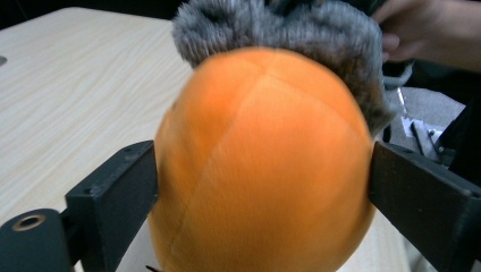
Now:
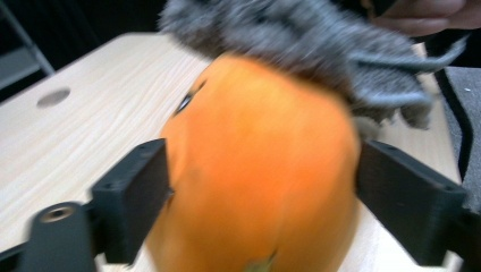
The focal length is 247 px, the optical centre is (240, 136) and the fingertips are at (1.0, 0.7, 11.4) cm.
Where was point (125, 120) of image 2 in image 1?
[85, 94]
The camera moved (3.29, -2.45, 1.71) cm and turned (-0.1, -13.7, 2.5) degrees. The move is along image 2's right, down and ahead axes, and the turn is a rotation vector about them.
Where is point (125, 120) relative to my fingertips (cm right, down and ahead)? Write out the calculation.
In image 1: (85, 94)
Lens distortion: small
Corrected for the turn = (85, 94) rotated by (0.1, 13.7, -2.5) degrees = (156, 103)
Disparity in x = 156 − 125 = 31 px
Pixels from centre = 156 − 240 = -84 px
Depth = (focal length × move right − pixels from centre × move ahead) / disparity = (247 × 3.29 − (-84) × 1.71) / 31 = (812.63 − (-143.64)) / 31 = 956.27 / 31 = 30.8 cm
Right of the camera = (x − centre x) × depth / focal length = (125 − 240) × 30.8 / 247 = -14.3 cm
Down from the camera = (y − centre y) × depth / focal length = (120 − 136) × 30.8 / 247 = -2.0 cm
From the fingertips = (right, down, depth) − fingertips = (-14.3, -2.0, 30.8) − (1.0, 0.7, 11.4) = (-15.3, -2.7, 19.4) cm
Between the fingers? no
